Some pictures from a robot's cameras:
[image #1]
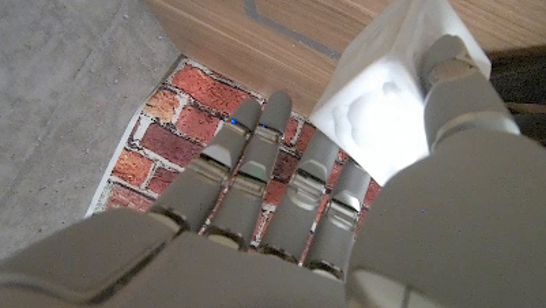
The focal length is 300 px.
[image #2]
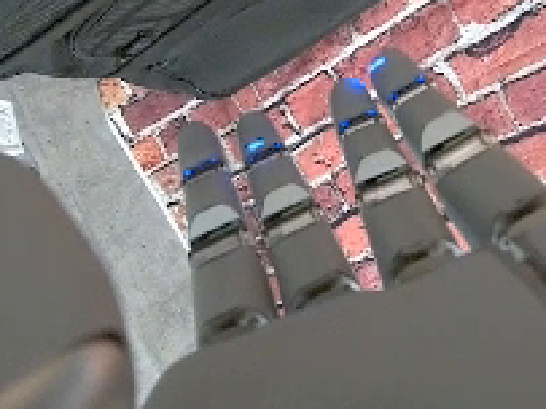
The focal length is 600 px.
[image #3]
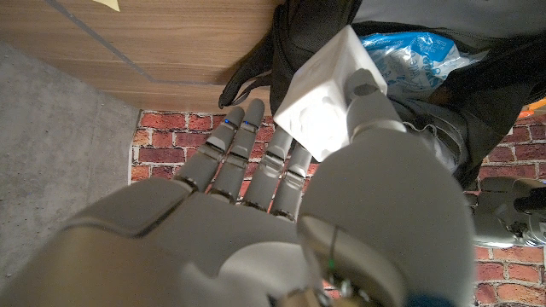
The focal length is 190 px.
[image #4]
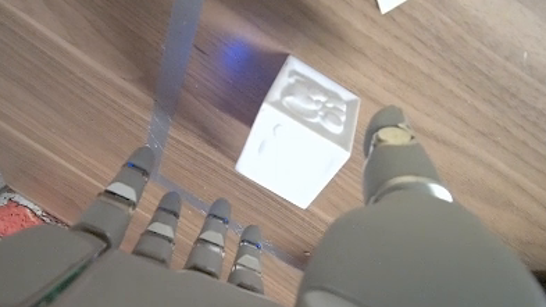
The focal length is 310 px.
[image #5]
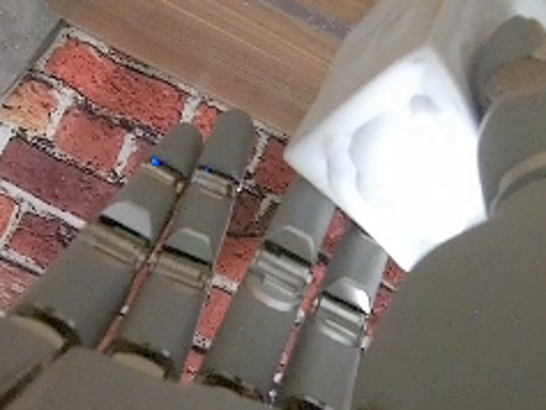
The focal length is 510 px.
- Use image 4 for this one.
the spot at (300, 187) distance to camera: 192 mm
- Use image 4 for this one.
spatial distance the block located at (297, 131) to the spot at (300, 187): 38 mm
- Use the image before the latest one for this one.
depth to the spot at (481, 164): 210 mm
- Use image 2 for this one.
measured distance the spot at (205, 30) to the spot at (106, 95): 806 mm
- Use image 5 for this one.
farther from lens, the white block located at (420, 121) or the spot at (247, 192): the spot at (247, 192)
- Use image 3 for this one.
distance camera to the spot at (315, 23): 178 mm
